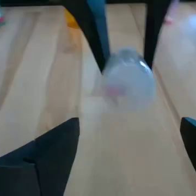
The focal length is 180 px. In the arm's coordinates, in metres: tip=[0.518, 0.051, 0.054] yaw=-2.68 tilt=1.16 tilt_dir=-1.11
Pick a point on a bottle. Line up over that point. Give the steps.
Bottle: pixel (129, 79)
Spot straight below the gripper: (129, 169)
Offset right in the picture ≈ -0.004 m
Offset up in the picture ≈ 0.017 m
Picture right, in the arm's axes = (cos(yaw), sin(yaw)) = (cos(-2.68), sin(-2.68)) = (-0.895, -0.445)
Picture up, in the arm's axes = (-sin(yaw), cos(yaw)) = (0.445, -0.895)
Move = offset right × picture right + offset up × picture up = -0.004 × (-0.895, -0.445) + 0.017 × (0.445, -0.895) = (0.011, -0.013) m
Goal = tip + move = (0.518, 0.051) + (0.011, -0.013) = (0.529, 0.038) m
Distance to move = √(0.011² + (-0.013)²) = 0.017 m
Lined up before the move (within 0.02 m)? 0.017 < 0.02, so yes
